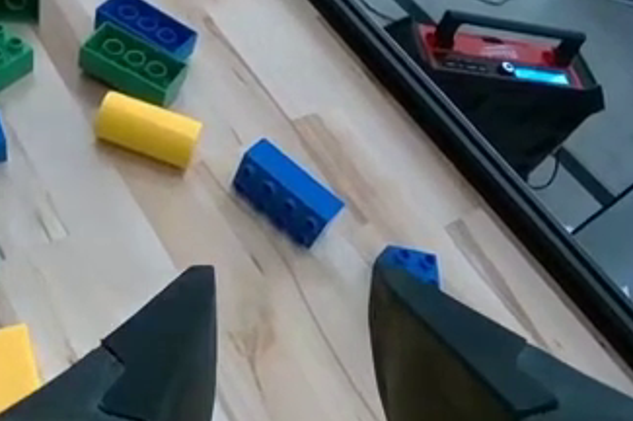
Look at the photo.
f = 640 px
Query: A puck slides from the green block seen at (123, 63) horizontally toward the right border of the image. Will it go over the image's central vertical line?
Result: yes
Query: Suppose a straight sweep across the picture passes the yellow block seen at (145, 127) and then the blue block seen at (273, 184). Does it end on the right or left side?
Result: right
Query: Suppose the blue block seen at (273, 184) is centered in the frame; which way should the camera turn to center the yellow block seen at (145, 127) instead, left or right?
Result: left
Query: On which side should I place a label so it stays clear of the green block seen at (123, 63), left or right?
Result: right
